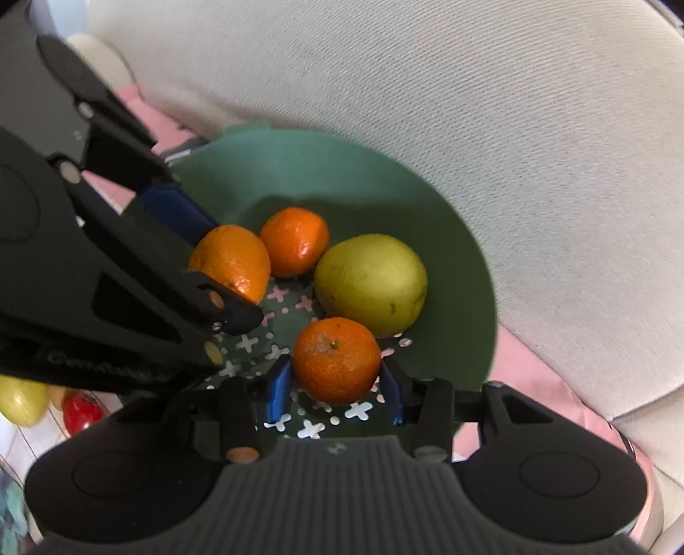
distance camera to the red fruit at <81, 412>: 141 mm.
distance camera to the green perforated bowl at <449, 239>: 166 mm.
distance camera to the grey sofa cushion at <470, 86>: 146 mm.
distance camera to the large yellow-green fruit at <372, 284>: 161 mm.
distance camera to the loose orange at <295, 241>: 184 mm.
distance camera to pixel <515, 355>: 220 mm.
